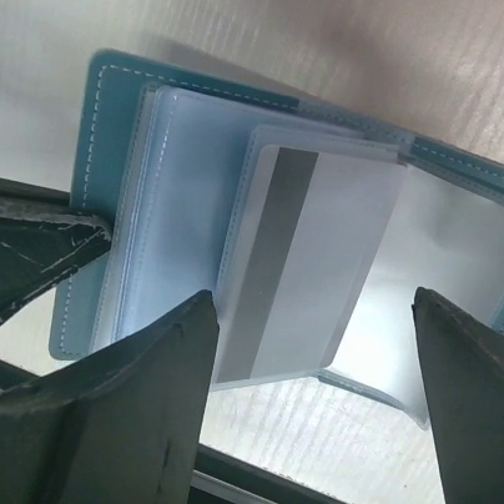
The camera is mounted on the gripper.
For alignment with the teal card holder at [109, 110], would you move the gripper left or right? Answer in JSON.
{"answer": "left"}
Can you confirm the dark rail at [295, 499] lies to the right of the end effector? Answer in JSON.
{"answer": false}
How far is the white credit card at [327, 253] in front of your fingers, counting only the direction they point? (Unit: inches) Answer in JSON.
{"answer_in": 0.5}
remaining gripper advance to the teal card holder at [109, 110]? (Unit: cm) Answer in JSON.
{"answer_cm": 2.4}
